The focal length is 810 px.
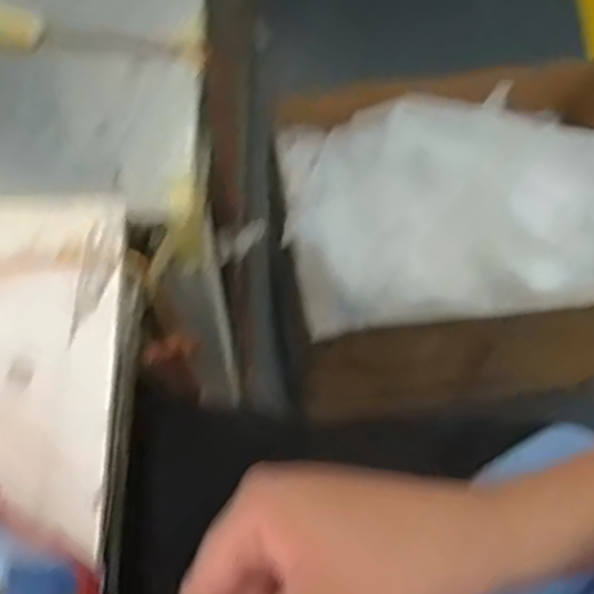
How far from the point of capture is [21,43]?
47.2cm

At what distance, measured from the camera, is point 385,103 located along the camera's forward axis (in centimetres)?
93.3

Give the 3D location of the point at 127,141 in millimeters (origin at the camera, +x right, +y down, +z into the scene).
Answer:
(-98, -90, 465)

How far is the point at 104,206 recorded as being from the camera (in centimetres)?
43.4

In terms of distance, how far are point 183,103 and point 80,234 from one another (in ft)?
0.327

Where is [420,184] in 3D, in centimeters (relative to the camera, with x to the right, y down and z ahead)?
(13.7, -12.5, 89.7)

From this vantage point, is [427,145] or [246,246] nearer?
[246,246]

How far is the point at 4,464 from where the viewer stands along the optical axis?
1.298 ft

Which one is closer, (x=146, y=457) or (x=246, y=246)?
(x=146, y=457)

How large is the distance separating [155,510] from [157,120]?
269 millimetres

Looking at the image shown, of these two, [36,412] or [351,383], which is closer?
[36,412]

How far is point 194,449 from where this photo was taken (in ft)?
1.853

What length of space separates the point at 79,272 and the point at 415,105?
0.593m

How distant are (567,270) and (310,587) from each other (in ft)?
2.135

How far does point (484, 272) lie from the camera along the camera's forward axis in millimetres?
883

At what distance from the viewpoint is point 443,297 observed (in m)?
0.863

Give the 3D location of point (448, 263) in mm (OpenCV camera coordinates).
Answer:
(165, -37, 882)

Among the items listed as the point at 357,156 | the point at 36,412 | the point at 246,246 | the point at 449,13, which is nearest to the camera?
the point at 36,412

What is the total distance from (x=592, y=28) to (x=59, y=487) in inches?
55.87

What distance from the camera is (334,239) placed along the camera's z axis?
856 millimetres

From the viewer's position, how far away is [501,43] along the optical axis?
4.896 ft

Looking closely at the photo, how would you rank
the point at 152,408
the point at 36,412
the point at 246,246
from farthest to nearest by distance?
the point at 246,246 → the point at 152,408 → the point at 36,412

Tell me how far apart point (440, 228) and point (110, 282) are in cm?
53.6
